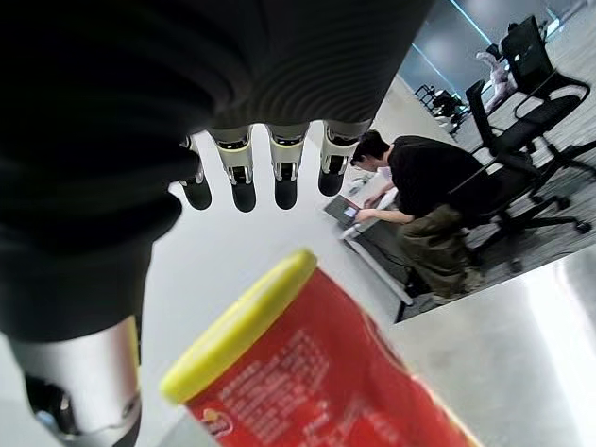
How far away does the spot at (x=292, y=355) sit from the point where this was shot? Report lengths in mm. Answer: ~76 mm
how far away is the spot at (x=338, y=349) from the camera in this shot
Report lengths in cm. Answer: ~8.1 cm
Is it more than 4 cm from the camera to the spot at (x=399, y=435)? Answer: yes
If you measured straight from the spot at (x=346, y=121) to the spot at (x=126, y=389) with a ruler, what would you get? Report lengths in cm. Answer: ~10.2 cm
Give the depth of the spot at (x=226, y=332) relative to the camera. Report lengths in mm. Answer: ~79 mm
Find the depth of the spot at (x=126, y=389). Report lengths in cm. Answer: ~7.6 cm
